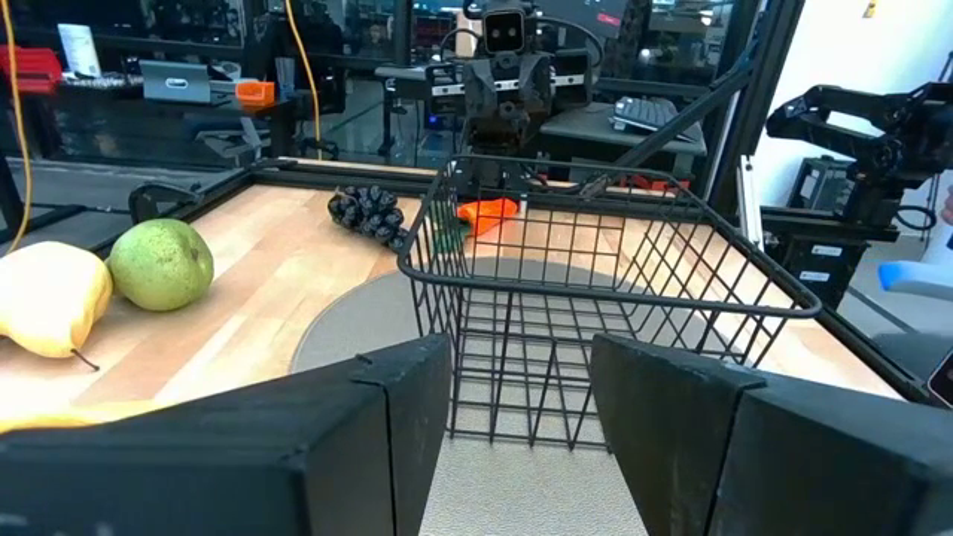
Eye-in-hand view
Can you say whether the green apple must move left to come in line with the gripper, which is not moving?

No.

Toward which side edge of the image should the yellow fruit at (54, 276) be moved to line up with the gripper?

right

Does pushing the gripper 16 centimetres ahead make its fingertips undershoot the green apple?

Yes.

